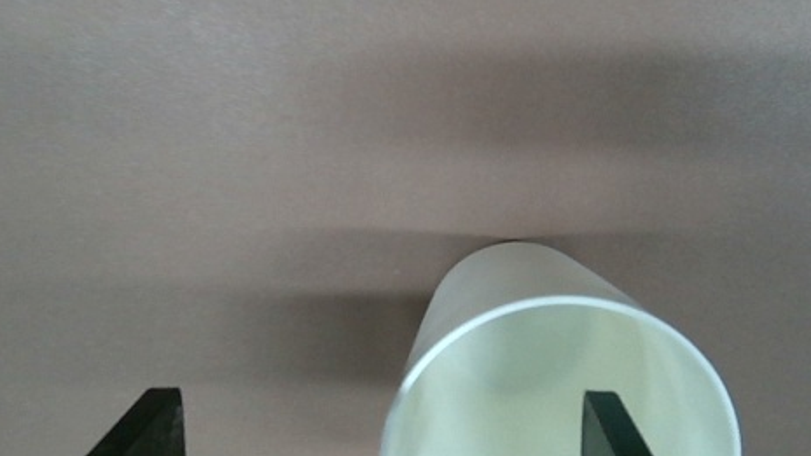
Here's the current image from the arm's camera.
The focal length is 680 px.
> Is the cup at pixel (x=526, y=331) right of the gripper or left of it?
For the cup at pixel (x=526, y=331), it's right.
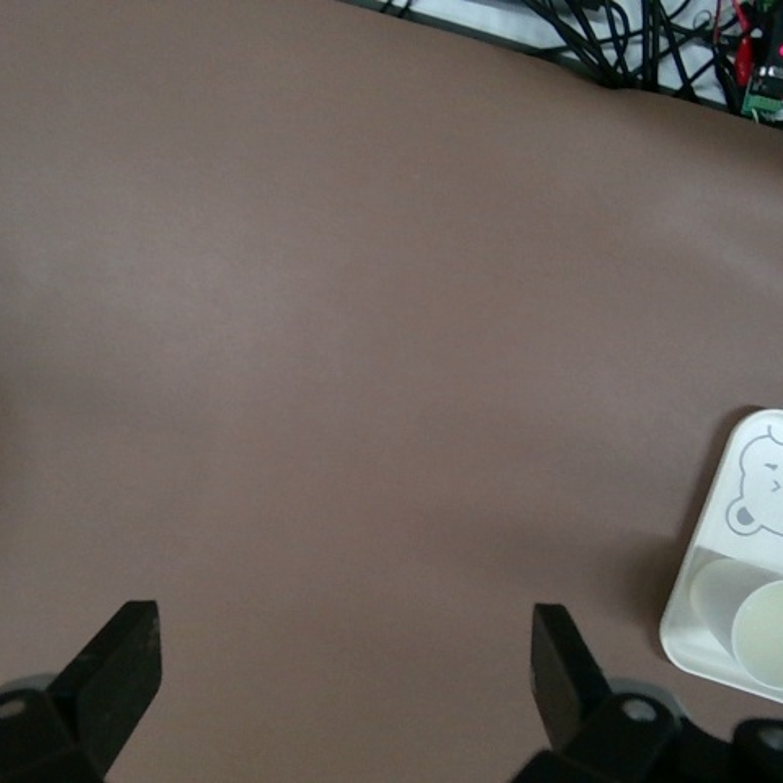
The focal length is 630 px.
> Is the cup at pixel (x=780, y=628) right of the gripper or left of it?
For the cup at pixel (x=780, y=628), it's right.
